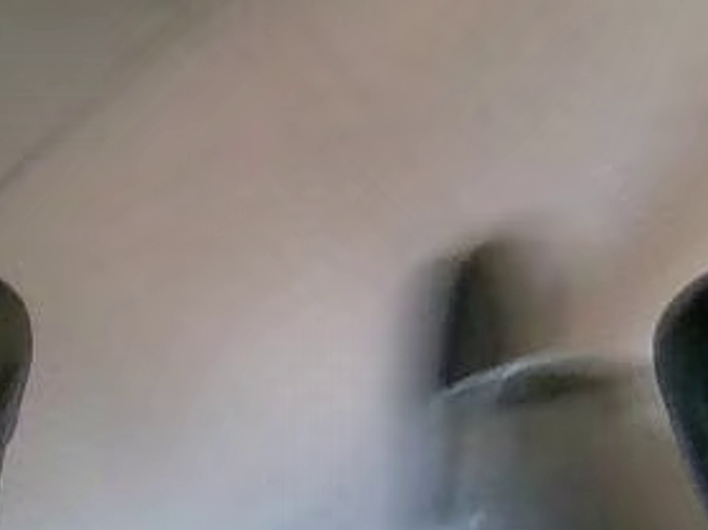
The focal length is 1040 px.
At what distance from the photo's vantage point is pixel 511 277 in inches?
23.72

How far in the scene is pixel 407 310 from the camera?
60.9 centimetres

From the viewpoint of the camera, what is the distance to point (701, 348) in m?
0.098

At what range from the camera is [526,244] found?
60.2 centimetres

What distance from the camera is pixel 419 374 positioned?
2.003ft
